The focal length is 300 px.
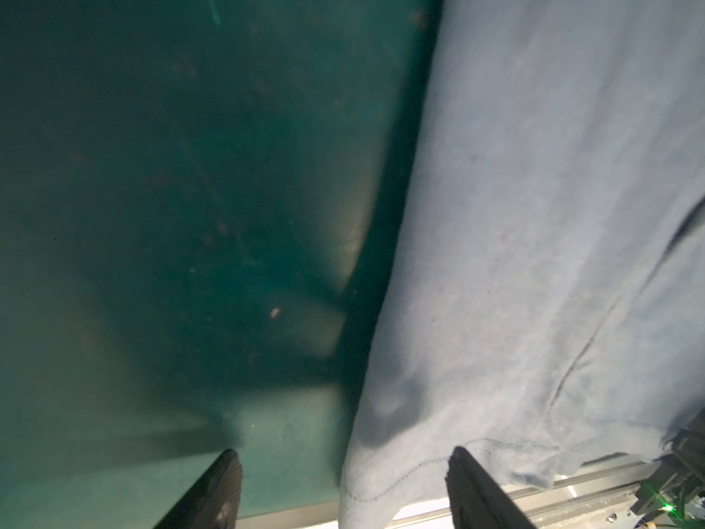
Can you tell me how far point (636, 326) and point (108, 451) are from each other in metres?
0.201

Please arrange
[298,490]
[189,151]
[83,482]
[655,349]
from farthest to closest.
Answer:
[655,349], [298,490], [83,482], [189,151]

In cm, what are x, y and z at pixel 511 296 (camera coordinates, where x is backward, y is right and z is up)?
(-9.5, 5.0, -1.0)

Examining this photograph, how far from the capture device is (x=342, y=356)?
9.7cm

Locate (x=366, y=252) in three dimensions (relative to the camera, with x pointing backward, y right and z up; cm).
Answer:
(-8.3, 0.4, 0.3)

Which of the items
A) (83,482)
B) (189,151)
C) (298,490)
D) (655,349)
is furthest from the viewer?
(655,349)

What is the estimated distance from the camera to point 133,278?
67 millimetres

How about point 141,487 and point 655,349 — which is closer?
point 141,487

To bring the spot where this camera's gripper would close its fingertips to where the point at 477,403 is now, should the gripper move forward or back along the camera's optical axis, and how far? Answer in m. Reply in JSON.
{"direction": "forward", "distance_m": 0.029}

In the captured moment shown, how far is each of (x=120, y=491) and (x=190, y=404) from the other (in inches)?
1.69

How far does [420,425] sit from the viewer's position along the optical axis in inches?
4.36

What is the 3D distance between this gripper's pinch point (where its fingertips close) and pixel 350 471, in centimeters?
2.7

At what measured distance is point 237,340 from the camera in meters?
0.083

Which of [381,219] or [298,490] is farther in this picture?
[298,490]

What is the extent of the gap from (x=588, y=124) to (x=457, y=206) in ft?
0.122

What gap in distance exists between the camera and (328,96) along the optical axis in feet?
0.211

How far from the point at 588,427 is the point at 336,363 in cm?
15.5

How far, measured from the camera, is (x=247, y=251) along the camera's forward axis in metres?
0.073

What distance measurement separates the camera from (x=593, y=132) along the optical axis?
0.077m

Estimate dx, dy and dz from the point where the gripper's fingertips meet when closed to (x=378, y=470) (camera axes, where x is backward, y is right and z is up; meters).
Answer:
(-0.021, 0.013, -0.020)

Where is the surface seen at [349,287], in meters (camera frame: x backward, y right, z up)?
(-0.086, -0.001, -0.006)

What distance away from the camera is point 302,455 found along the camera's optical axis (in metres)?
0.113

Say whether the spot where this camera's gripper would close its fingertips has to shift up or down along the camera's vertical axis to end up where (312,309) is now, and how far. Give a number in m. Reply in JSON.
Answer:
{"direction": "up", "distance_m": 0.042}

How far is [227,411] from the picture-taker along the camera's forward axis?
0.092 m

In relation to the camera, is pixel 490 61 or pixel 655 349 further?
pixel 655 349
